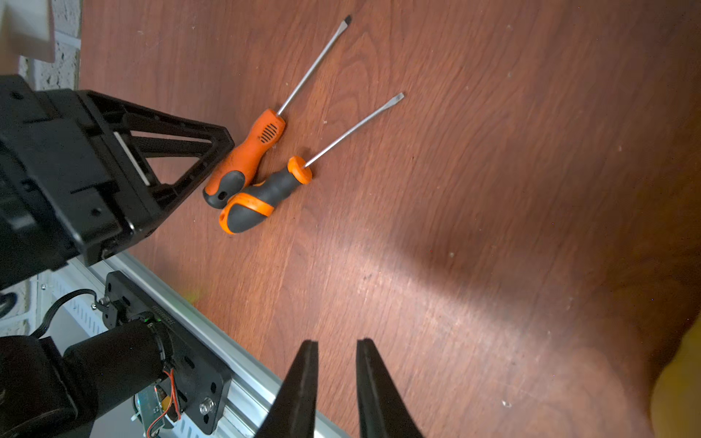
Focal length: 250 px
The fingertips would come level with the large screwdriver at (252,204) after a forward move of 0.10 m.
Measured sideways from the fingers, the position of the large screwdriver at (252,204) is 0.06 m to the left.
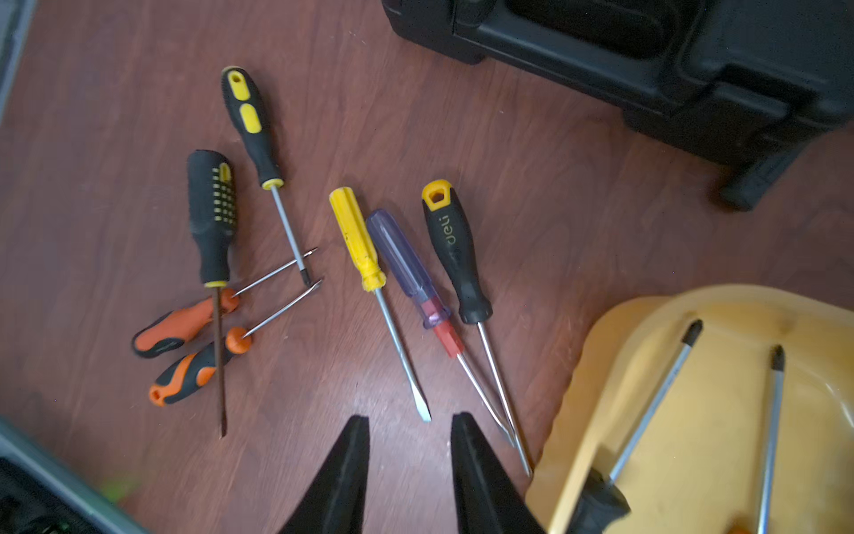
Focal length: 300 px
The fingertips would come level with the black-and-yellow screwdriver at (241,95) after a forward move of 0.18 m.
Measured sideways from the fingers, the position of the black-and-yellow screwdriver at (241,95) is 0.12 m to the left.
